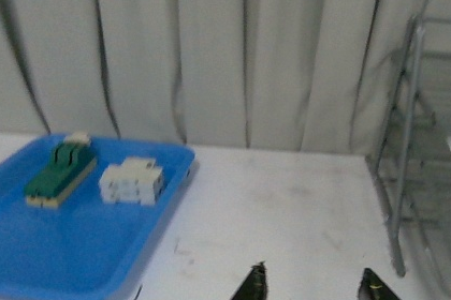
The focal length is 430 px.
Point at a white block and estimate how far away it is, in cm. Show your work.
Position in the image: (131, 180)
Edge pixels: (100, 178), (164, 183)
Size in the image = sqrt((164 - 100)^2 + (183 - 178)^2) = 64 px
Real size ≈ 8.2 cm
Distance = focal length * real size / size in the image = 430 * 8.2 / 64 = 55.1 cm
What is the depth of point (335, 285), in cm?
47.1
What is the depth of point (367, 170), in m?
0.686
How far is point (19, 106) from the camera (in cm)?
68.3
